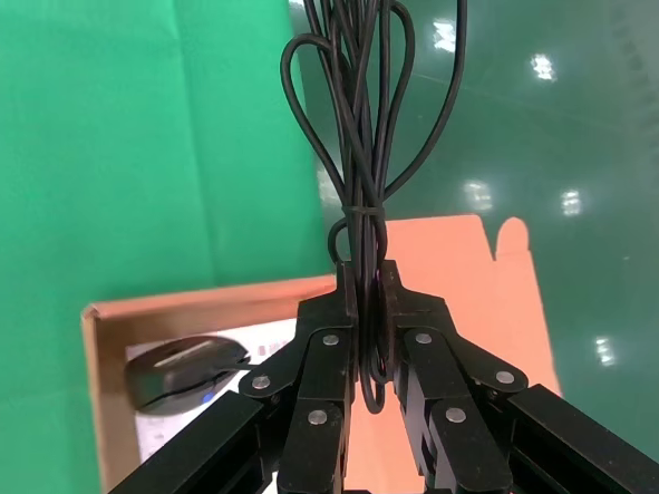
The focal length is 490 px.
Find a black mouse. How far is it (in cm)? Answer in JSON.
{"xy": [177, 374], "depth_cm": 31.8}
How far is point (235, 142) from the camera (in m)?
0.426
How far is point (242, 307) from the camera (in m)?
0.362
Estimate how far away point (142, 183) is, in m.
0.371
